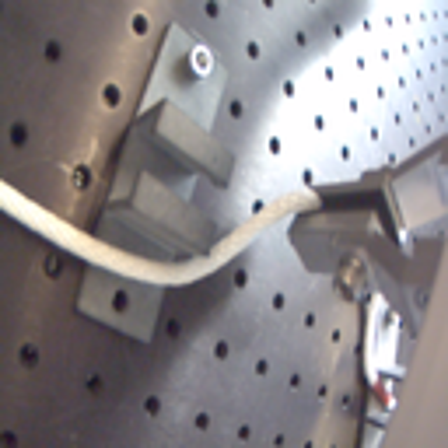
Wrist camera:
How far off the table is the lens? It's 12.2 centimetres up.
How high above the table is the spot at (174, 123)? It's 2.7 centimetres up.
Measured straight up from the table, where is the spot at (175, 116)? It's 2.7 centimetres up.
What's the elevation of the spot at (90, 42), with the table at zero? Its height is 0.0 centimetres.
